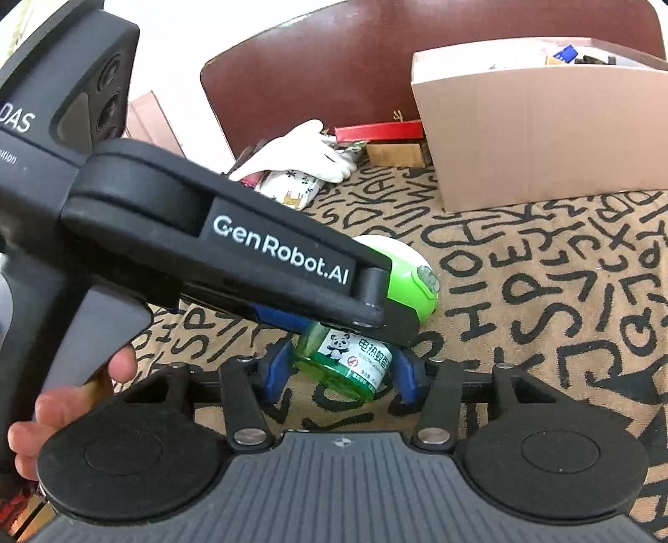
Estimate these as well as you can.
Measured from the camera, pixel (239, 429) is 0.059 meters away.
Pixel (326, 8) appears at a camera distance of 0.345 meters.
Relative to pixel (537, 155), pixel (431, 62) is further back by 0.161 meters.
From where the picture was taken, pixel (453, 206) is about 0.249 meters away.
